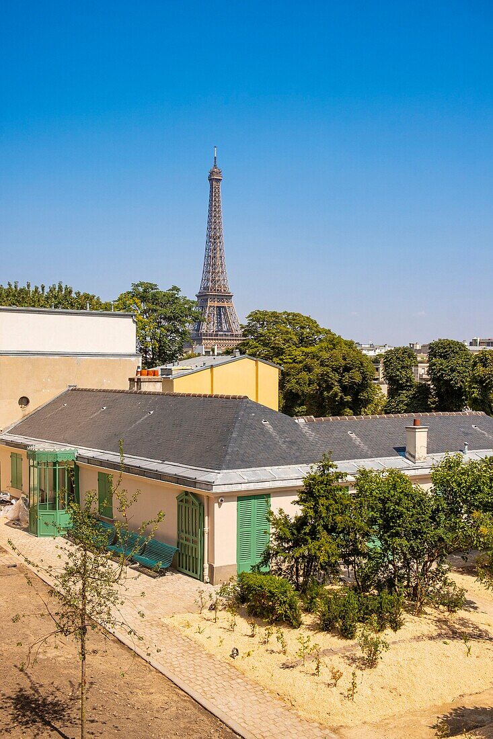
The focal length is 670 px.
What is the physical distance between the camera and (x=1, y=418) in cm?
3155

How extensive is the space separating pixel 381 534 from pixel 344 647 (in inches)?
117

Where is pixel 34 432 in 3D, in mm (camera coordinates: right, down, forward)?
(-9311, 2764, 29547)

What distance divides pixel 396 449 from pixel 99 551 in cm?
1459

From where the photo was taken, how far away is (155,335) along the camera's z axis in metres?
71.1

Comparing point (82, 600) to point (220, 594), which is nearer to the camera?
point (82, 600)

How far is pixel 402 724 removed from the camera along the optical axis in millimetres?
11156

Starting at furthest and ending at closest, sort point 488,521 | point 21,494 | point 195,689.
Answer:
1. point 21,494
2. point 488,521
3. point 195,689

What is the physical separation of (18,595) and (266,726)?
9.10 m

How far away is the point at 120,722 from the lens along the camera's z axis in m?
10.9

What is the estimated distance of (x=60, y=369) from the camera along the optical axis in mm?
33250

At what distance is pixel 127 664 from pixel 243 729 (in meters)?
3.37

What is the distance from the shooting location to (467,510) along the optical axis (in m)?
16.3

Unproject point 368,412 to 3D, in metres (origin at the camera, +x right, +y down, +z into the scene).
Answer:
(9.76, 3.48, 53.91)

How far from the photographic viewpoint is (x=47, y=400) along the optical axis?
108 ft

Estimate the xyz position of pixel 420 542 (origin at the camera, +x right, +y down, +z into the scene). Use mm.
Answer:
(4095, 4071, 15805)

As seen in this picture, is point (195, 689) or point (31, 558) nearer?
point (195, 689)

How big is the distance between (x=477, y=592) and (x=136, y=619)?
895cm

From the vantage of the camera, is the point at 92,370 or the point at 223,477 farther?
the point at 92,370

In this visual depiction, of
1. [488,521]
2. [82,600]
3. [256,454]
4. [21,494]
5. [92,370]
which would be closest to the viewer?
[82,600]

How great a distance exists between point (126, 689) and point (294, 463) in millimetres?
9185

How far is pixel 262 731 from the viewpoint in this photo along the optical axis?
10812 mm

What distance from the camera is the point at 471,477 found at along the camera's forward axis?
1647 cm
